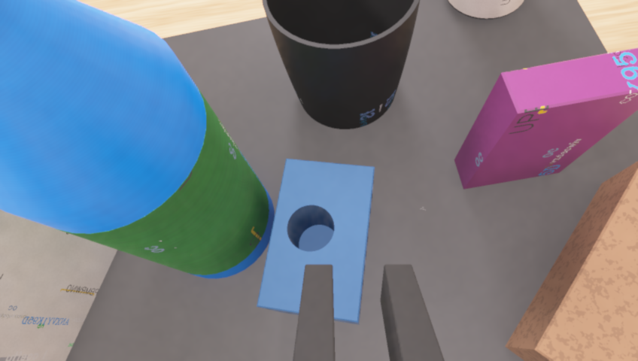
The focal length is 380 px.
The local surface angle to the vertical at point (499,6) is 0°.
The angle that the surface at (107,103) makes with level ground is 61°.
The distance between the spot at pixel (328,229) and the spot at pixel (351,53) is 0.087m.
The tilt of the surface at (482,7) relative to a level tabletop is 90°.
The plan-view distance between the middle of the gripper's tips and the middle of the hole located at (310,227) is 0.033m.
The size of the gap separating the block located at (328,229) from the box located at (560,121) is 0.051m.
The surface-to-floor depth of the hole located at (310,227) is 0.033m.
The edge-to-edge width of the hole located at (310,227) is 0.020m.
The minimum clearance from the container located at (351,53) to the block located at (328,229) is 0.041m.
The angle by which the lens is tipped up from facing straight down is 23°.
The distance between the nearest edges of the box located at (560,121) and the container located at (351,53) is 0.045m.
